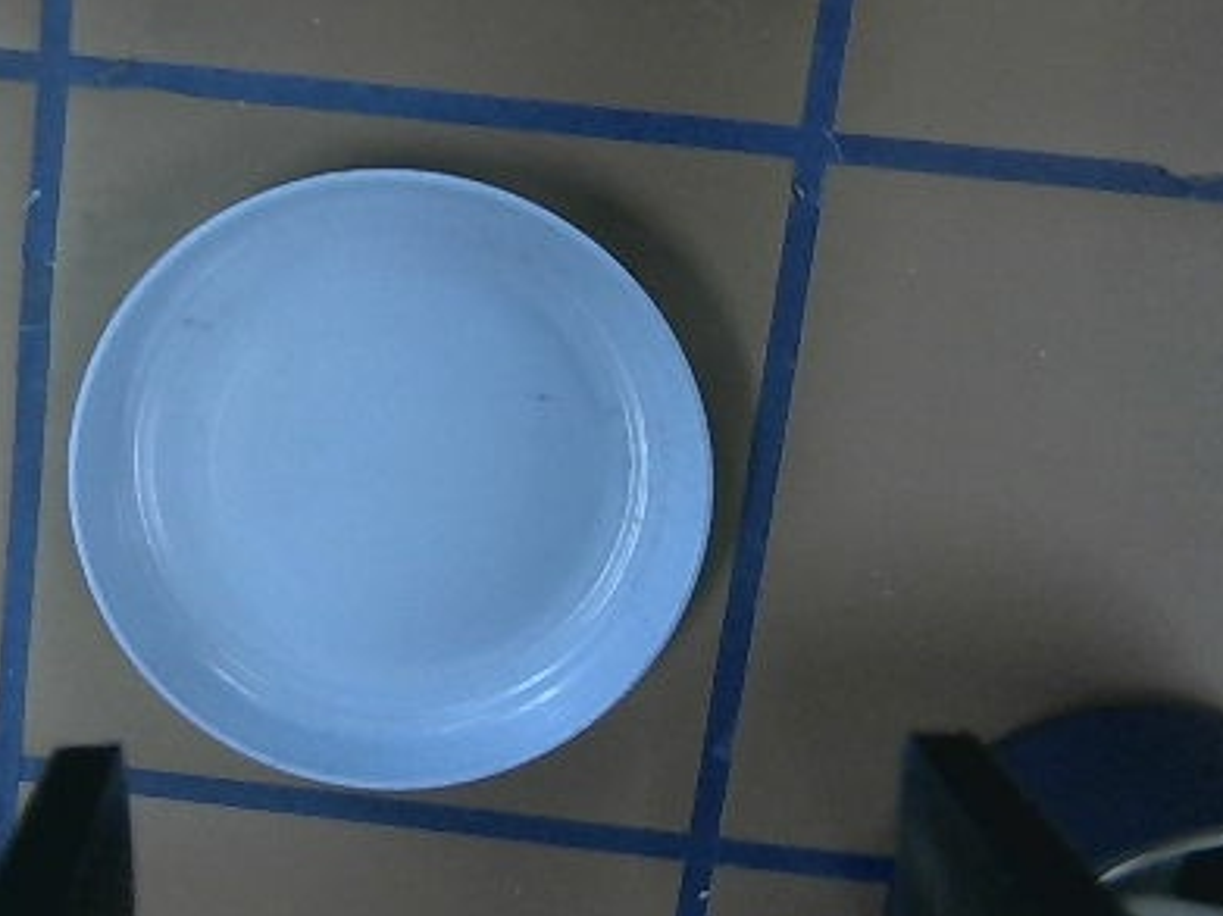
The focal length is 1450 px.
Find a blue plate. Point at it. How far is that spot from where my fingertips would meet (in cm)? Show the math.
Where the fingertips would meet: at (507, 792), depth ≈ 16.0 cm
Blue plate: at (389, 473), depth ≈ 47.8 cm
Ahead = object depth - fingertip depth = 47.8 - 16.0 = 31.8 cm
Right of the fingertips ≈ -1.5 cm
Down from the fingertips ≈ 1.0 cm
Total distance = sqrt(ahead^2 + right^2 + down^2) = sqrt(31.8^2 + (-1.5)^2 + 1.0^2) = 31.9 cm
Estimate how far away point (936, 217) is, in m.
0.455
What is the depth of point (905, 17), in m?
0.445
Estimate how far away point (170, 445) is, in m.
0.476
